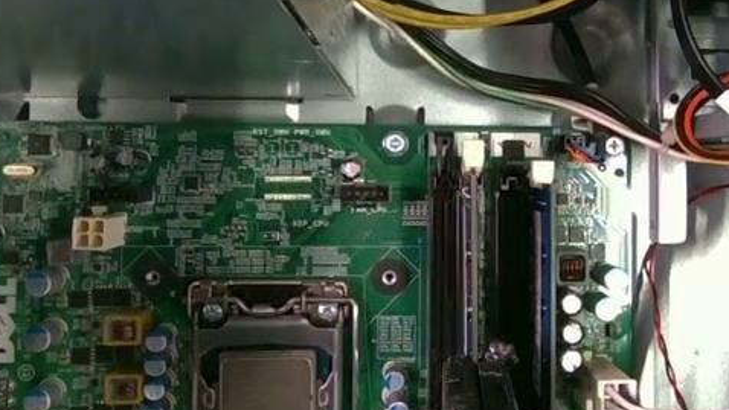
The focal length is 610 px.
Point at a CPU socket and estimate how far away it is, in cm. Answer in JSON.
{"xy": [276, 345], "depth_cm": 18.8}
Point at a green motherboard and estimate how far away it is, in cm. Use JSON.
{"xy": [185, 297], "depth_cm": 19.2}
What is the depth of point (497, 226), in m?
0.19
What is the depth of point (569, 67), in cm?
21.2
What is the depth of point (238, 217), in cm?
19.4
